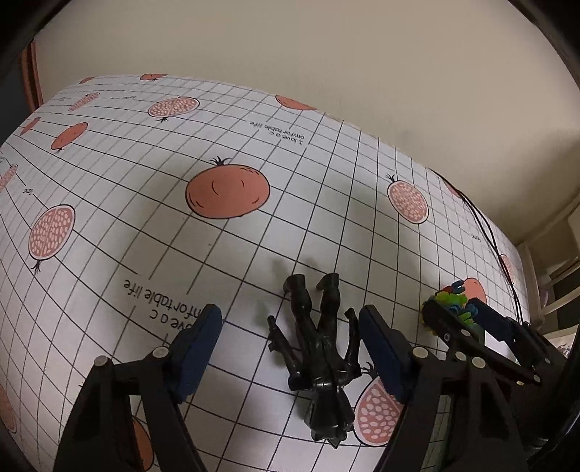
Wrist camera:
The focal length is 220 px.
Q: Point (417, 241) and point (245, 201): which of them is farther from the lens?
A: point (417, 241)
Q: Which is the far one, point (325, 254) or point (279, 97)?
A: point (279, 97)
Q: what is distance of point (183, 313) to the camera
A: approx. 4.8 in
Q: From the camera, how far is point (135, 182)?
A: approx. 6.1 in
Q: I'd like the distance from the camera to point (365, 253).
A: approx. 7.0 in
Q: Determine the distance from point (417, 241) to point (135, 182).
A: approx. 10.8 in
